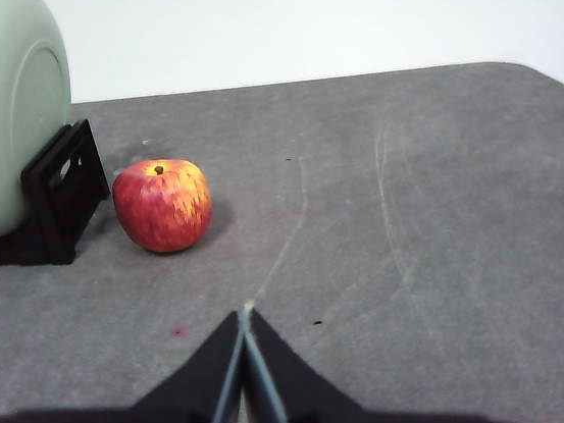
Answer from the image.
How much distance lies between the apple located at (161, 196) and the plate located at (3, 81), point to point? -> ~12.3 cm
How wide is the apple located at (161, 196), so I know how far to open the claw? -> ~7.3 cm
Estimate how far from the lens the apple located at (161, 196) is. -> ~33.1 cm
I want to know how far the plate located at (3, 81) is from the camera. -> ~29.6 cm
